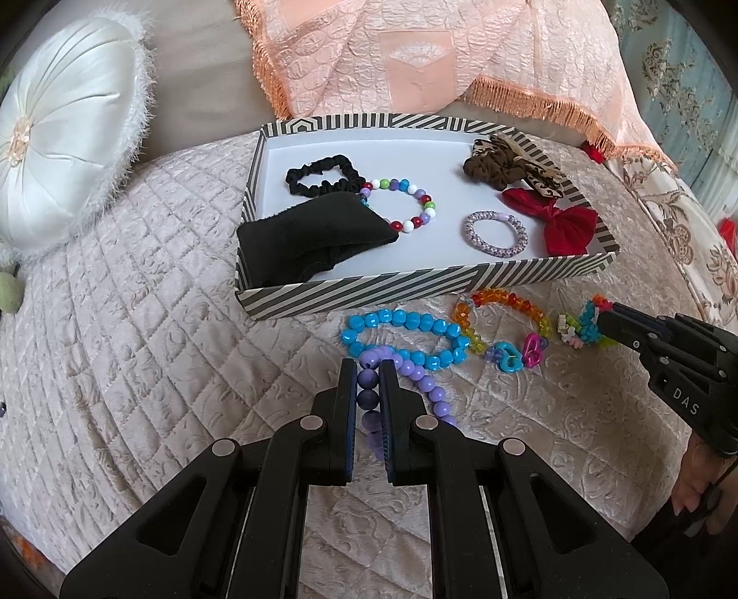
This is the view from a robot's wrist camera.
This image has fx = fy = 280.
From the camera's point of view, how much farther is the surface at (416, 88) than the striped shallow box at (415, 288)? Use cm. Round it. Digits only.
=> 14
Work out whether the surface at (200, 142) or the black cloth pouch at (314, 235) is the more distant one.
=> surface at (200, 142)
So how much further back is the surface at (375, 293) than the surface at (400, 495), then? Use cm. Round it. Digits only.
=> 5
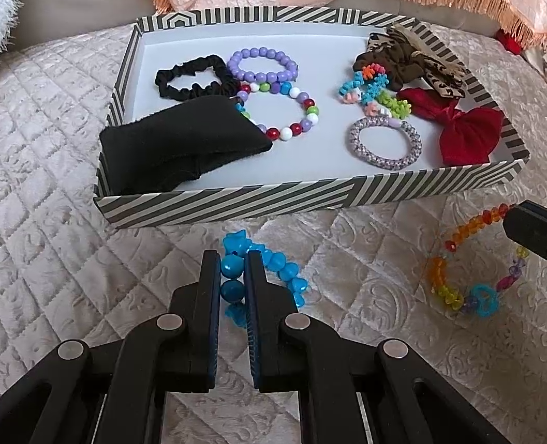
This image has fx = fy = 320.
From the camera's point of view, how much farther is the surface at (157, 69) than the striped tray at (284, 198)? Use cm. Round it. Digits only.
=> 8
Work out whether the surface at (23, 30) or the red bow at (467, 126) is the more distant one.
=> surface at (23, 30)
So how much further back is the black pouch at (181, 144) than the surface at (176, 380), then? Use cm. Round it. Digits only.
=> 10
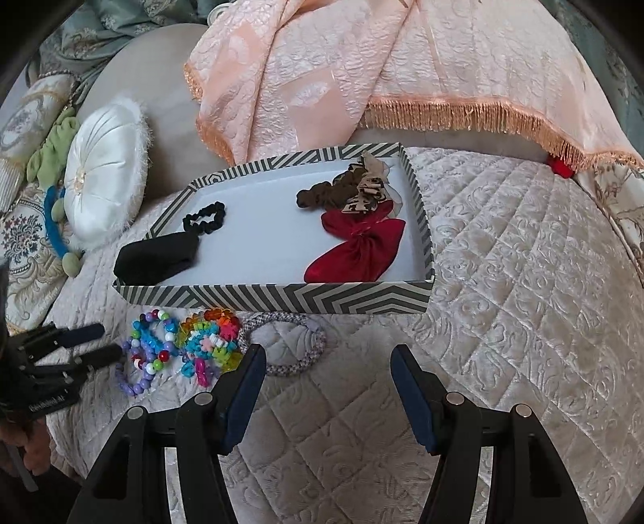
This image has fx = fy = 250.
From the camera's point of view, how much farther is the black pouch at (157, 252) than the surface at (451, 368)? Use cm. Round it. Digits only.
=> 9
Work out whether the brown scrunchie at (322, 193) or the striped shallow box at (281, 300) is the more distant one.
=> brown scrunchie
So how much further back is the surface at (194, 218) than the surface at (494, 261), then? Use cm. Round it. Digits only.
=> 14
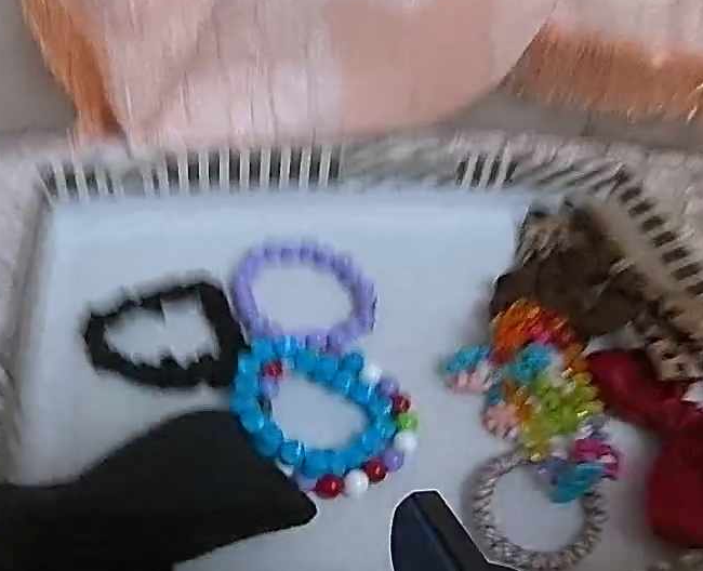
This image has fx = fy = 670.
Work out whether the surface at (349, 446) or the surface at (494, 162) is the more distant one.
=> surface at (494, 162)
